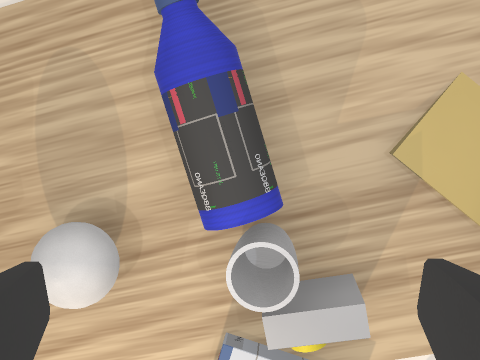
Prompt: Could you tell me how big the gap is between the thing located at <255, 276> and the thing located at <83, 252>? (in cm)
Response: 9.0 centimeters

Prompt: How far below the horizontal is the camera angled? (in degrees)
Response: 80 degrees

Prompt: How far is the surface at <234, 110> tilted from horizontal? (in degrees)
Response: 38 degrees

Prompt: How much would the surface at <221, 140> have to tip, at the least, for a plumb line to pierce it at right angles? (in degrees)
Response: 10 degrees

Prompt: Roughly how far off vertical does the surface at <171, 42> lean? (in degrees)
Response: 56 degrees

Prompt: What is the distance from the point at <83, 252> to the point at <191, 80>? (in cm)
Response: 14.6 centimeters

